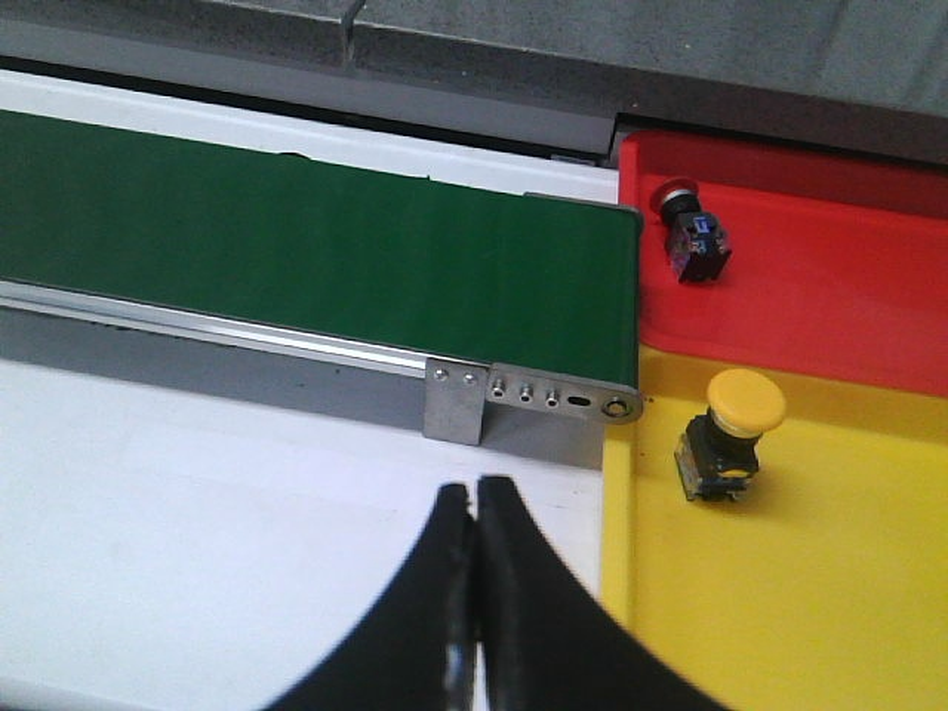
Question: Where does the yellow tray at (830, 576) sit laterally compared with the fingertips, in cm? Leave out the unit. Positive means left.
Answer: -18.1

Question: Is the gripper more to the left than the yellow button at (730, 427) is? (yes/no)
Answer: Yes

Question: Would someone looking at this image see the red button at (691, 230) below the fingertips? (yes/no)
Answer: No

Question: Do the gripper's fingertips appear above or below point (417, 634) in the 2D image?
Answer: Above

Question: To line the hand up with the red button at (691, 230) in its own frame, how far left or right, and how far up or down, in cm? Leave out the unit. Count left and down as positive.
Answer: -14.9, 3.8

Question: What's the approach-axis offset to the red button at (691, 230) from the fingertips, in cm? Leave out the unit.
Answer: 41.0

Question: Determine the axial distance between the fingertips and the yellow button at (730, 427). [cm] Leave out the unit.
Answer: 22.1

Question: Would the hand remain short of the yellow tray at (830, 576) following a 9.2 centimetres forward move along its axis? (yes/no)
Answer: Yes

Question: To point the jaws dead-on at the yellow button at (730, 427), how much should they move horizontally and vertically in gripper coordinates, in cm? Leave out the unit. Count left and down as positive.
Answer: -12.3, 9.4

